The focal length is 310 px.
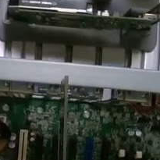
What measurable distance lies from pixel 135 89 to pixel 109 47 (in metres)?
0.19

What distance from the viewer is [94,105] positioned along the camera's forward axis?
15.31 inches

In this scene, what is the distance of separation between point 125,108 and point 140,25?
0.333ft

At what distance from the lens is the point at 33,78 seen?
22.8cm

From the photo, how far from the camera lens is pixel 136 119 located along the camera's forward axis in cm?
39.6

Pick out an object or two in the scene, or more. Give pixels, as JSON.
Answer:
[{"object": "ram", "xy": [65, 138]}]

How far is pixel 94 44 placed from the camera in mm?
417

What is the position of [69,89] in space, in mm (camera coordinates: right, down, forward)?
(-9, 9, 276)

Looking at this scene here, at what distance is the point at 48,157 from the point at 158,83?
183mm

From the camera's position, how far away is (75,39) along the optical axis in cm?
41.2

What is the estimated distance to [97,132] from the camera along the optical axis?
386 mm

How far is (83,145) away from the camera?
14.99 inches

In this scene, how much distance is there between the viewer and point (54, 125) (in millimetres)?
378

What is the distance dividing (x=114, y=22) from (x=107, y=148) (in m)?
0.15

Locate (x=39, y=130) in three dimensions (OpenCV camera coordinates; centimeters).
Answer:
(-5.0, 6.2, 37.4)
